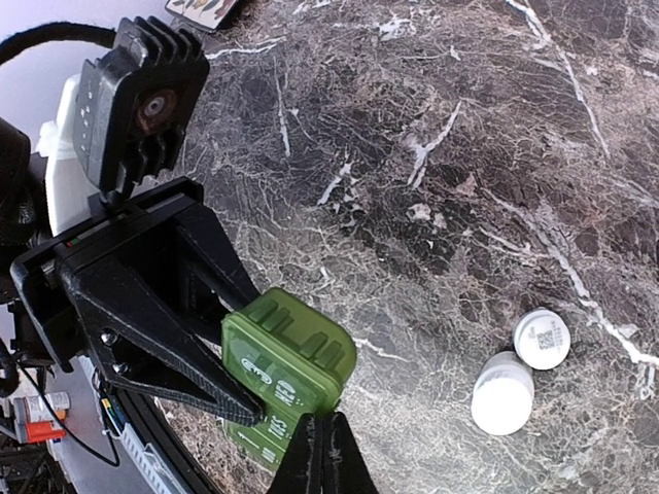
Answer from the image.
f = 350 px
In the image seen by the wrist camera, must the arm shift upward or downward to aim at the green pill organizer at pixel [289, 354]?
Up.
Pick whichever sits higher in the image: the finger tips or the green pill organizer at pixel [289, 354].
The green pill organizer at pixel [289, 354].
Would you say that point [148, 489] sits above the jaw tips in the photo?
No.
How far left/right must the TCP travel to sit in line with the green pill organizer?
9 millimeters to the left.
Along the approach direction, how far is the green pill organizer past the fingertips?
10 millimeters.
